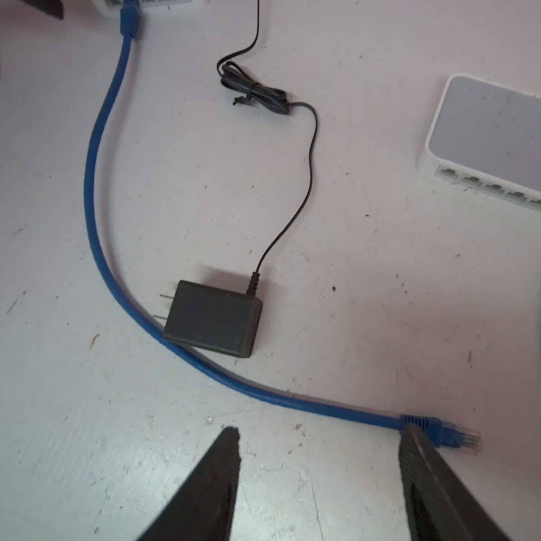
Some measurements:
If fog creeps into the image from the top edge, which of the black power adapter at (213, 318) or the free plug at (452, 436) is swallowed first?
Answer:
The black power adapter.
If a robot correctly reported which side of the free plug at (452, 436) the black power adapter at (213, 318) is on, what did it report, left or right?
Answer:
Left.
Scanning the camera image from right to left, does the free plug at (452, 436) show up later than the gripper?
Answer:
No.
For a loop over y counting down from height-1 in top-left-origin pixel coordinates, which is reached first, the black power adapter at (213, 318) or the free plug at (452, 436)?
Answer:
The free plug.
